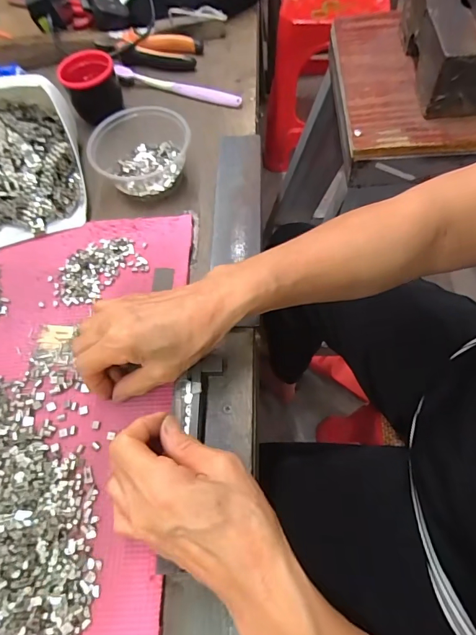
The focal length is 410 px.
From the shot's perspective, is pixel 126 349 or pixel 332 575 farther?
pixel 332 575

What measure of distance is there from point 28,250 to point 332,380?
2.595 ft

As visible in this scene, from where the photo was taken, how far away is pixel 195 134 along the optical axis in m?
0.496

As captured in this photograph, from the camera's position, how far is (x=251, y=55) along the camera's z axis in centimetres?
52.8

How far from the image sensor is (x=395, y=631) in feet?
1.415

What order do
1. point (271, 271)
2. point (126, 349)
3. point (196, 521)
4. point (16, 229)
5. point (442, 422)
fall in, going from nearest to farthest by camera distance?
1. point (196, 521)
2. point (126, 349)
3. point (271, 271)
4. point (442, 422)
5. point (16, 229)

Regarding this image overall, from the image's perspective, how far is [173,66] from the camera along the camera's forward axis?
0.546 metres

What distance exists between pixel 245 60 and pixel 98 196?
26.7 centimetres

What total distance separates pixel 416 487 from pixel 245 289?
0.934 feet

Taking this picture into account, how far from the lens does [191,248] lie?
410mm

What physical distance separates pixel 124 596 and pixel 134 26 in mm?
669

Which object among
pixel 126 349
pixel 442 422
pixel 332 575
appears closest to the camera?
pixel 126 349

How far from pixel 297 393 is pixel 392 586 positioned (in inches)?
22.23

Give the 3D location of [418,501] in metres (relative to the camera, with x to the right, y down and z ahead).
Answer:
(0.182, 0.186, 0.410)

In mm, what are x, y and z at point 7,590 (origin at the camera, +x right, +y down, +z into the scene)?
(-156, 184, 275)

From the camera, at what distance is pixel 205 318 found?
0.293 m

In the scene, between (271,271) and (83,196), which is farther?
(83,196)

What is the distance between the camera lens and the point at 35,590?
276 mm

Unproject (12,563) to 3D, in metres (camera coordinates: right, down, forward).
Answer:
(-0.156, 0.170, 0.281)

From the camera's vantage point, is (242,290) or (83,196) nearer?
(242,290)

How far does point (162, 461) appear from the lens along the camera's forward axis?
23.8 cm

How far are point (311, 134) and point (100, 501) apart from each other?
29.19 inches

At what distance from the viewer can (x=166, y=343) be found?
28.5cm
